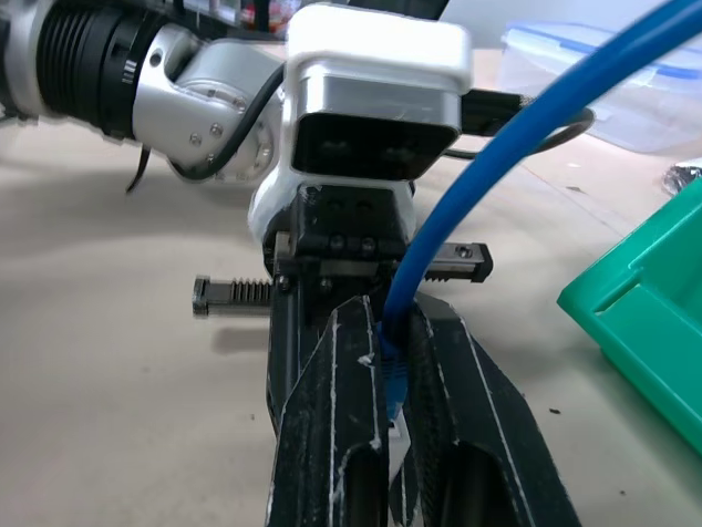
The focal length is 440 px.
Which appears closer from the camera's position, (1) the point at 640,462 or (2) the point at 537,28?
(1) the point at 640,462

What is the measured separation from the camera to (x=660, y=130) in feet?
1.158

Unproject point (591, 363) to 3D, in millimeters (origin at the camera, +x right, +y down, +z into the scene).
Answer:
(91, 38, 165)

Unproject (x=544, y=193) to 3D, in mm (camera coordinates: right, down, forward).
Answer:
(125, -46, 283)

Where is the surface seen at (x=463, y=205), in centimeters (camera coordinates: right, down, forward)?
(1.7, -0.9, 6.8)

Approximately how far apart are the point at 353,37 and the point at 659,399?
0.136 meters

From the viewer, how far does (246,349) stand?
0.157 m

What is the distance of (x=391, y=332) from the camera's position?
3.42 inches

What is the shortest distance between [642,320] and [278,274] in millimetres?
116

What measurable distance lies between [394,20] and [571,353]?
136 mm

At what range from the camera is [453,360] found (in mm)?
70

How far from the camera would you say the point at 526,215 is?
0.850ft

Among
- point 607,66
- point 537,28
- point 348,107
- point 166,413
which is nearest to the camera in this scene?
point 607,66

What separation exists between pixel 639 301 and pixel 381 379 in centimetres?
11.5

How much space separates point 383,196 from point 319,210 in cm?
2.2

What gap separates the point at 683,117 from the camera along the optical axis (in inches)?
13.79

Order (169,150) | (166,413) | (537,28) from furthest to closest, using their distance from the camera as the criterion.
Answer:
(537,28), (169,150), (166,413)

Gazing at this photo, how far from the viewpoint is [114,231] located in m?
0.201

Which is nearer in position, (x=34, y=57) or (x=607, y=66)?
(x=607, y=66)

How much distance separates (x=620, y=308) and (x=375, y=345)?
110mm

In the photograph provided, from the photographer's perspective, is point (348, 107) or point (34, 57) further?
point (34, 57)

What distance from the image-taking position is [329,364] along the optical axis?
6.9cm

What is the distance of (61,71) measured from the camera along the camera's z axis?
174 mm
